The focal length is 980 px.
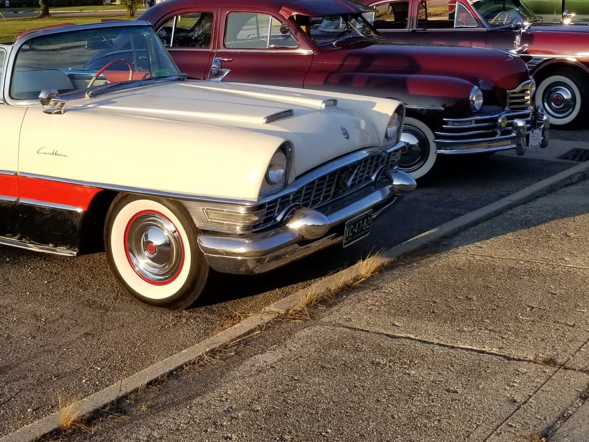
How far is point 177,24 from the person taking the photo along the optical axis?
9.24 metres

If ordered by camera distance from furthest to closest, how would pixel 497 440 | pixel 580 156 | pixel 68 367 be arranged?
pixel 580 156 → pixel 68 367 → pixel 497 440

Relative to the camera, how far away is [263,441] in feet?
11.8

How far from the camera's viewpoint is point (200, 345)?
179 inches

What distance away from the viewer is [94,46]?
19.4ft

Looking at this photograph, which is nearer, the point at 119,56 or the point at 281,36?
the point at 119,56

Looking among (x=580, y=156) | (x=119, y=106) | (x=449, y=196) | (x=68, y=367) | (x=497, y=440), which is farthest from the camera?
(x=580, y=156)

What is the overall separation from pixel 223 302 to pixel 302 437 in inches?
70.3

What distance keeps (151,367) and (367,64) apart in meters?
4.92

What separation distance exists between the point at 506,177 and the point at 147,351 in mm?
4914

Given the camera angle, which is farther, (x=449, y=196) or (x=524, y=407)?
(x=449, y=196)

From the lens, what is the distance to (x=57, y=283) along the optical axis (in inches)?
223

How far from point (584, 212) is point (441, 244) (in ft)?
4.53

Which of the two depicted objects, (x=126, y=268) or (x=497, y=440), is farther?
(x=126, y=268)

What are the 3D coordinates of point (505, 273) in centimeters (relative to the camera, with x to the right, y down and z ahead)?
(117, 29, 564)

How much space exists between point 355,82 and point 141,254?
3664 mm

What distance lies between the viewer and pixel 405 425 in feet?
12.3

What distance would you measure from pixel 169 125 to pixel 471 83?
3976 millimetres

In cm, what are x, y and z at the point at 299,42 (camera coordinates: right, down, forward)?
(4, -159, 873)

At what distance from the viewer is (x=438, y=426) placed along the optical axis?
3.72 m

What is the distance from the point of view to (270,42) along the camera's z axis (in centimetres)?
884

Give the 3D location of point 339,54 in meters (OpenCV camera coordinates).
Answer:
(0.39, -1.46, 8.67)

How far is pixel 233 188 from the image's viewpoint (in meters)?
4.66
